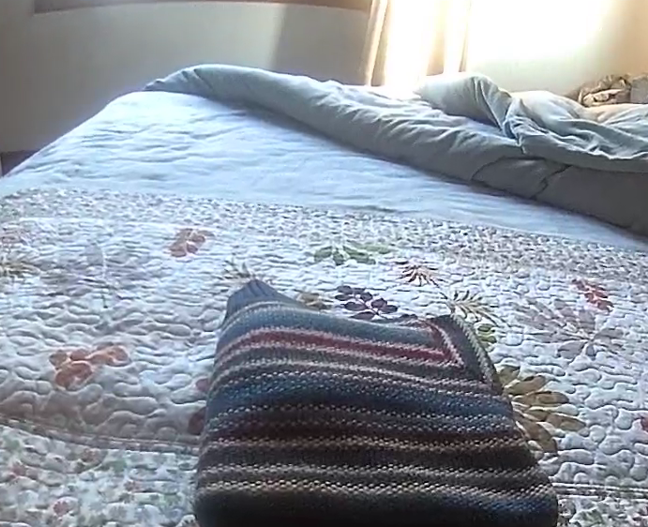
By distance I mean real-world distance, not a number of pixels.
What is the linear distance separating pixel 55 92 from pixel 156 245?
6.209 feet

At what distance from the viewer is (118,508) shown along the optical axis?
362 mm

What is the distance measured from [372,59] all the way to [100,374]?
1893 mm

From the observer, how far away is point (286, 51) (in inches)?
88.28

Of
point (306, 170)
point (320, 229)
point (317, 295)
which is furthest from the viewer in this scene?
point (306, 170)

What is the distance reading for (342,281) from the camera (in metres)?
0.746

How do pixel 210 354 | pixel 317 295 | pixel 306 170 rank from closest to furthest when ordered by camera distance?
pixel 210 354
pixel 317 295
pixel 306 170

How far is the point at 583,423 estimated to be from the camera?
20.44 inches

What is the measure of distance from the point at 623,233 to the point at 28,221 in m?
1.114

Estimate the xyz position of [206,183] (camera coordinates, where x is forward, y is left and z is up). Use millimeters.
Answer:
(1107, 225, 164)

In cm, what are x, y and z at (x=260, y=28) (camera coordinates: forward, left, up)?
(220.7, 25.2, 97.9)

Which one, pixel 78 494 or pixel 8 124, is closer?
pixel 78 494

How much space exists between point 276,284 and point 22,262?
13.76 inches

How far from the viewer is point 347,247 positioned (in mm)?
872

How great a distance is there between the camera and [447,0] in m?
1.985

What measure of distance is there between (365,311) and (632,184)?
2.594 ft

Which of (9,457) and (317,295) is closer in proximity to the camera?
(9,457)

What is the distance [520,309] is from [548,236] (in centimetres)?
34.0

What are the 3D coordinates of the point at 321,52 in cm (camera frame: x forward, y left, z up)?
(224.1, 1.3, 87.2)

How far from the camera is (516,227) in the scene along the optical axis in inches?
41.28

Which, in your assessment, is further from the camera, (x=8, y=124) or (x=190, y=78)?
(x=8, y=124)

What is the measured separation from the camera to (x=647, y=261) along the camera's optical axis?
963 millimetres

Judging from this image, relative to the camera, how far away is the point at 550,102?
1.435 m
